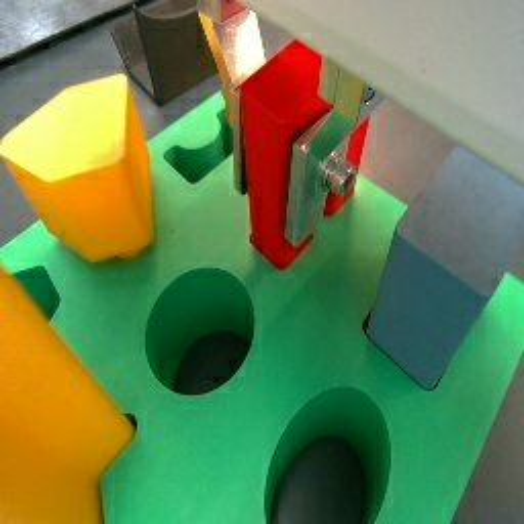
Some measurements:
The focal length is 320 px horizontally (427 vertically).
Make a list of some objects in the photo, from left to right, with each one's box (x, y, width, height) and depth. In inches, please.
1. green board with holes: [0, 94, 524, 430], 7.6 in
2. yellow block: [0, 74, 154, 188], 5.4 in
3. yellow block: [0, 268, 133, 256], 3.9 in
4. dark gray bracket: [111, 0, 106, 104], 12.8 in
5. blue-gray block: [366, 147, 158, 242], 4.0 in

